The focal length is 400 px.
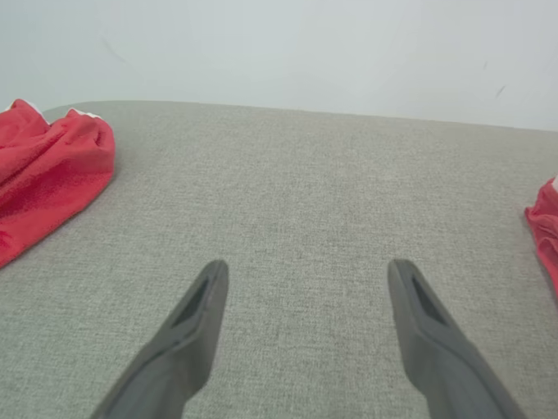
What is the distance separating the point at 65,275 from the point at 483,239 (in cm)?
25.2

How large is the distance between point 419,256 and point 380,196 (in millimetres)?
64

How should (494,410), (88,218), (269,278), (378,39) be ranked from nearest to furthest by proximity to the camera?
(494,410) < (269,278) < (88,218) < (378,39)

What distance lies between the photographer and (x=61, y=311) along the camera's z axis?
0.682 ft

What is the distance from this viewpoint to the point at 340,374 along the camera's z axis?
0.18m

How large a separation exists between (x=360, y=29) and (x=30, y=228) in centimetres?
49.8

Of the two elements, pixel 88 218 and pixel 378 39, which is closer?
pixel 88 218

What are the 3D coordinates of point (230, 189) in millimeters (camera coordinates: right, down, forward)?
(-35, -14, 295)

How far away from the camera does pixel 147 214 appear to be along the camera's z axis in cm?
27.1

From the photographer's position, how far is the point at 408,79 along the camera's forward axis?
23.71 inches

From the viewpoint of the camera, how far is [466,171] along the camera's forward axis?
320mm

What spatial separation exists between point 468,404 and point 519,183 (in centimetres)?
29.4

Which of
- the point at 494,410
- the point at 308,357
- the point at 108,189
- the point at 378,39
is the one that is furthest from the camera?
the point at 378,39

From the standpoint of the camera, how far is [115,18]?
0.61m

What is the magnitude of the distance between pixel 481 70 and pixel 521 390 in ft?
1.76

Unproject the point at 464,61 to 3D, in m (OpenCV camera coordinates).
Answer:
(0.266, -0.211, 0.582)

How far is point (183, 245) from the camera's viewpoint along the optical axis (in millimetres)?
245

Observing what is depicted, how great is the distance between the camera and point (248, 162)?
33.1 cm

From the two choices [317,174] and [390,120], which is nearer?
[317,174]

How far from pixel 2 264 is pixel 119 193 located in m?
0.09

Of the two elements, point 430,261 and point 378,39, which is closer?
point 430,261

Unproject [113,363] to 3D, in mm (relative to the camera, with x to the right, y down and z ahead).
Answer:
(-78, 73, 184)

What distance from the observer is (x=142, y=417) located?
66mm
